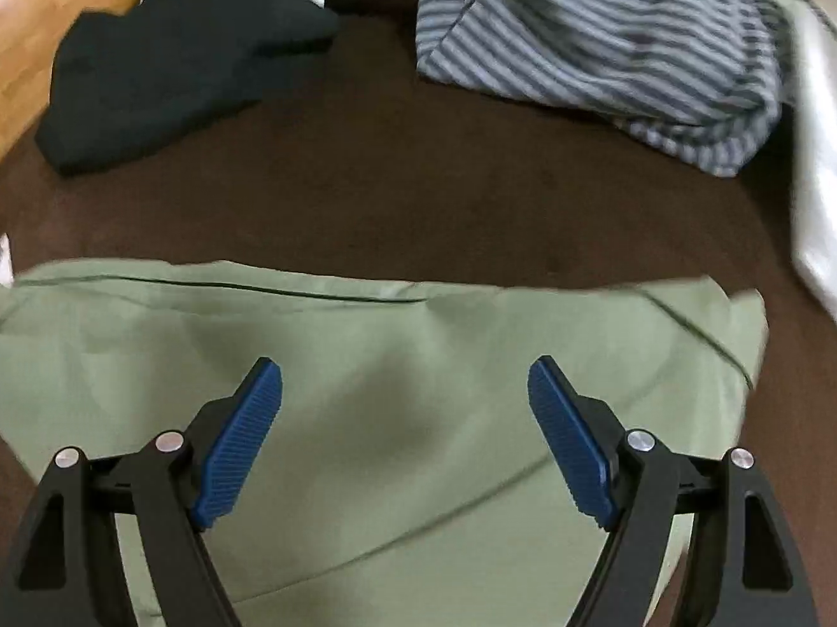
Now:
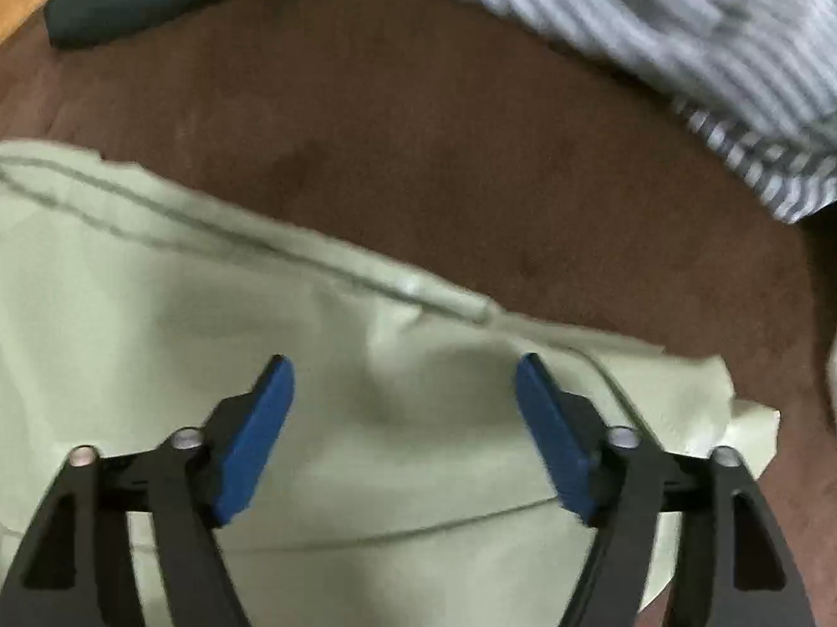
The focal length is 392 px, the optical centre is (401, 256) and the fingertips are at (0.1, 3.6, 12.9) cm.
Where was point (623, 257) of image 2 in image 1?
[613, 240]
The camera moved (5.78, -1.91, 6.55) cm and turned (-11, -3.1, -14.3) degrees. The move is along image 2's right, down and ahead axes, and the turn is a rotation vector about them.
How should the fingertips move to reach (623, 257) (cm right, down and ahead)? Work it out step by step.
Same point in image 1: (613, 240)
Lens distortion: too large to triangulate
Depth by eye ≈ 17.7 cm
Right of the camera ≈ 11.3 cm
Down from the camera ≈ 0.0 cm
From the fingertips = (right, down, depth) − fingertips = (11.3, 0.0, 17.7) − (0.1, 3.6, 12.9) = (11.2, -3.6, 4.8) cm
If I closed now, would that point be between the fingertips? no
